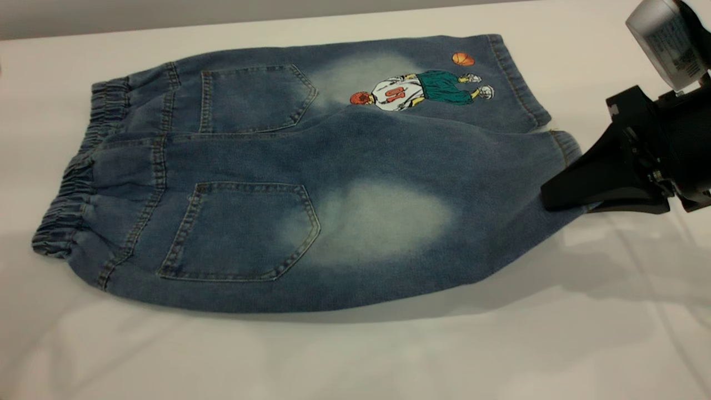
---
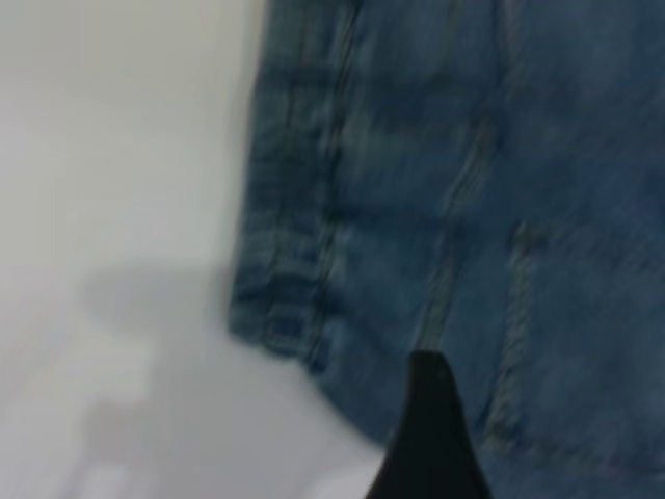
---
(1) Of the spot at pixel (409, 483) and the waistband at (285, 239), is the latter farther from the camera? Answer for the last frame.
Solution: yes
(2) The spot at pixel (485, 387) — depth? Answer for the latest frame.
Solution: 31.3 cm
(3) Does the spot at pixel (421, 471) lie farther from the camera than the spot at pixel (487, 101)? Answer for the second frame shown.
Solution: no
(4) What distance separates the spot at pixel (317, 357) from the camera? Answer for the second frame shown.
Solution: 29.9 cm
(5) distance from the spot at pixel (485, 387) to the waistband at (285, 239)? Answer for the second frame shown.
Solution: 12.2 cm
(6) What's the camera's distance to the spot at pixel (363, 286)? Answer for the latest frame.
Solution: 30.3 cm
